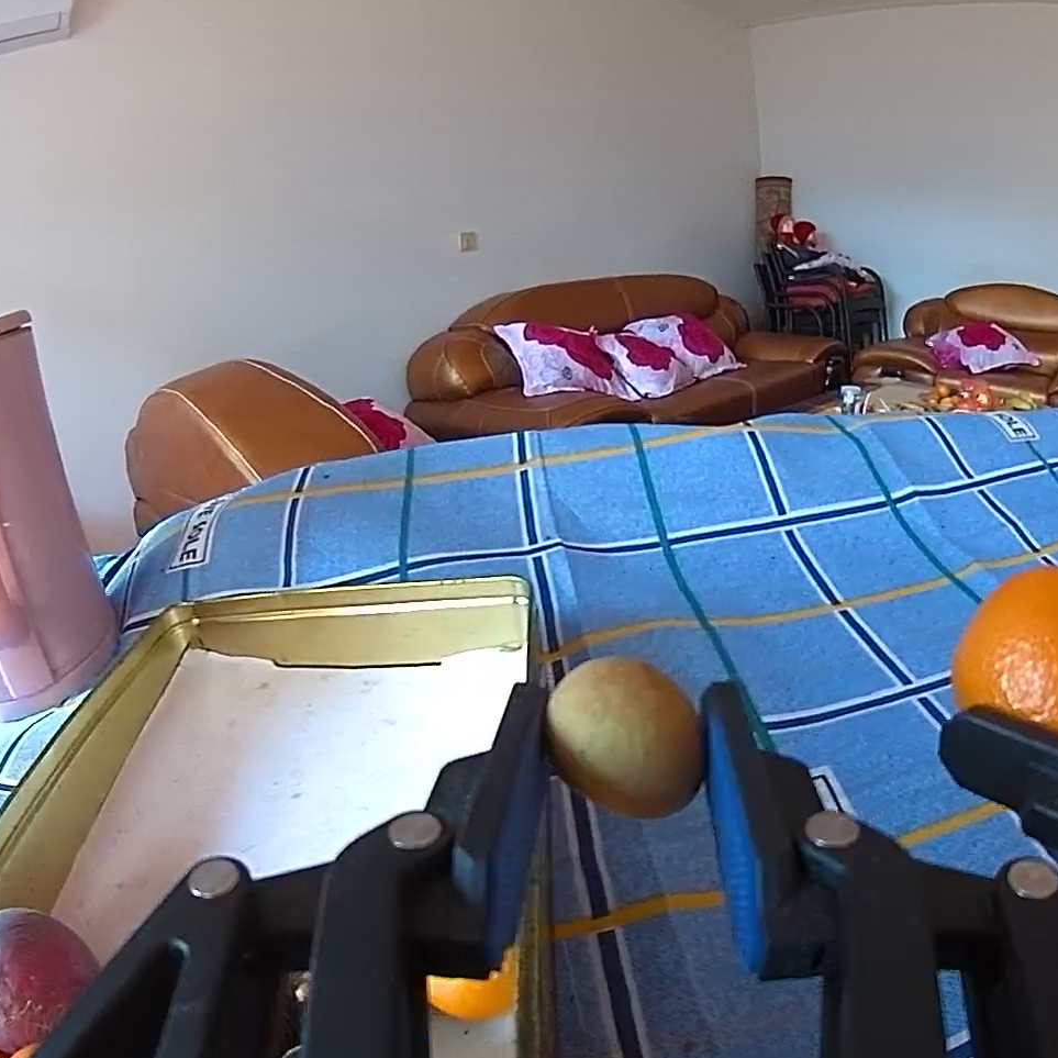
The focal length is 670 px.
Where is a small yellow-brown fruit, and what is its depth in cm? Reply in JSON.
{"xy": [621, 732], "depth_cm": 10.4}
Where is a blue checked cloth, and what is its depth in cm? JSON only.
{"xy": [816, 563], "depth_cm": 38.8}
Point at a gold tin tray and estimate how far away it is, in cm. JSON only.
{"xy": [420, 623], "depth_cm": 30.7}
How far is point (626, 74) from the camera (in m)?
3.161
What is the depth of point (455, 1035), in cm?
14.2
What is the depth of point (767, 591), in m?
0.369
